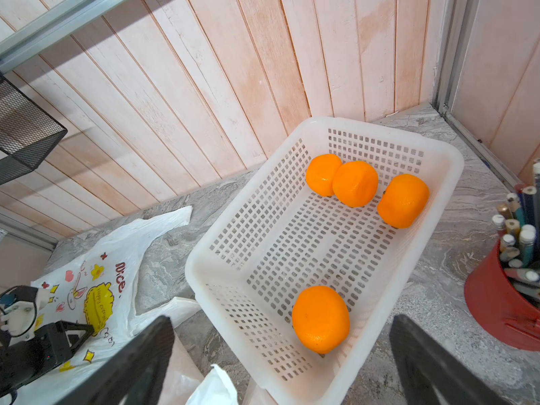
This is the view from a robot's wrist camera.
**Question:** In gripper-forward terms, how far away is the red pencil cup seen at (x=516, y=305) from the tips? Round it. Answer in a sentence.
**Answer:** Depth-wise, along the approach, the red pencil cup seen at (x=516, y=305) lies in front of the fingers by 8 cm.

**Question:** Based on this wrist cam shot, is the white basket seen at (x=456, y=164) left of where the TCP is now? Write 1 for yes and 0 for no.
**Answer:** 0

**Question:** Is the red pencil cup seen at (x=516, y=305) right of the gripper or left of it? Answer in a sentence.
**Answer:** For alignment with the red pencil cup seen at (x=516, y=305), the direction of travel is right.

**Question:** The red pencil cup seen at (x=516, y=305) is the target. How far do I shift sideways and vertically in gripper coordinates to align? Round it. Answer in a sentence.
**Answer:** The sideways and vertical offset from the gripper's axis to the red pencil cup seen at (x=516, y=305) is 20 cm right and 8 cm down.

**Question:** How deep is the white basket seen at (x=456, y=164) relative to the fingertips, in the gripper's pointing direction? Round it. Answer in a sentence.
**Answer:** The white basket seen at (x=456, y=164) lies ahead of the gripper tips, along the gripper axis, by 21 cm.

